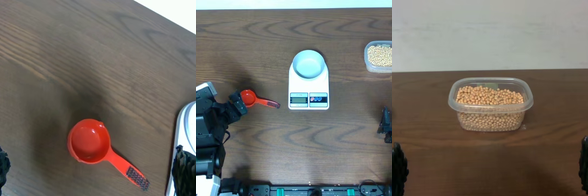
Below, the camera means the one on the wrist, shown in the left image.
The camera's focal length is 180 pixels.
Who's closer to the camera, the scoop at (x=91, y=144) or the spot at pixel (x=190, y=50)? The scoop at (x=91, y=144)
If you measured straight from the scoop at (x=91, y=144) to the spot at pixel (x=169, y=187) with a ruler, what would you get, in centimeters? 14 centimeters
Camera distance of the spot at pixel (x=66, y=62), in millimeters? 337 millimeters
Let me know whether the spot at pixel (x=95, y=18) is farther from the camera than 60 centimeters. No
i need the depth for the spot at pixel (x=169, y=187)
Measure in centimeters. 29 centimeters
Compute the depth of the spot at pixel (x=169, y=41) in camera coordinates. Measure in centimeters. 47 centimeters
